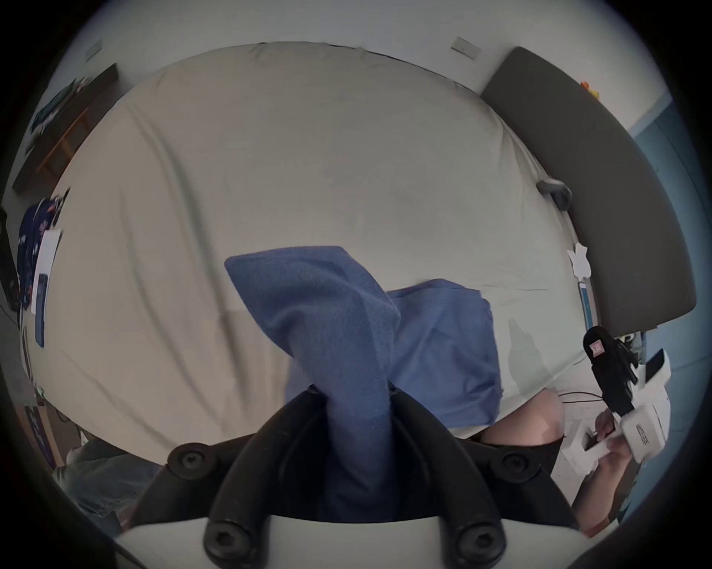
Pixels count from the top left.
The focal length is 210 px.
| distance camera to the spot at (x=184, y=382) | 17.1 cm. |
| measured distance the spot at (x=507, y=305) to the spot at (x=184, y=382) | 48.7 cm. |
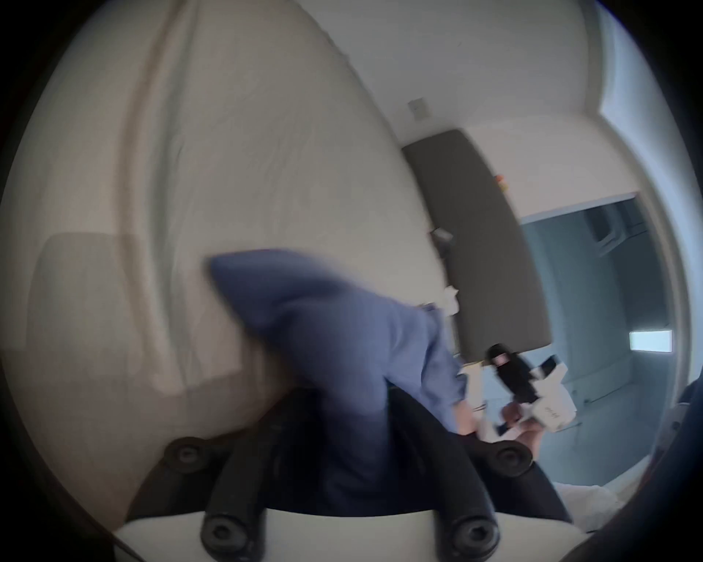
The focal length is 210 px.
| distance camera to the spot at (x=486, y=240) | 89.8 cm. |
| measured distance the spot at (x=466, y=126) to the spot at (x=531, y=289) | 122.8 cm. |
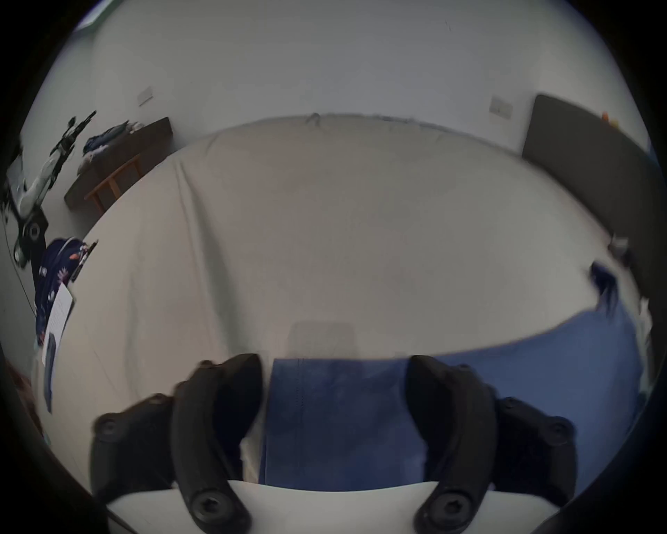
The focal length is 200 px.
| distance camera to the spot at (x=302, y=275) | 16.3 cm. |
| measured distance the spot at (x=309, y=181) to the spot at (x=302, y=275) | 18.0 cm. |
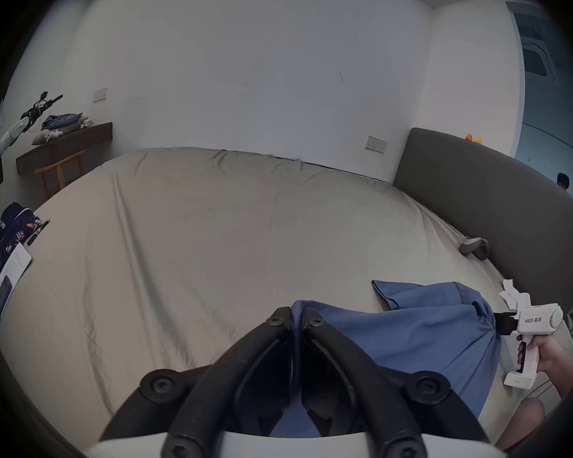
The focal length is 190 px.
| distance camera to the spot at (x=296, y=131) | 109.4 cm. |
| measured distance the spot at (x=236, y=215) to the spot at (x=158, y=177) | 43.0 cm. |
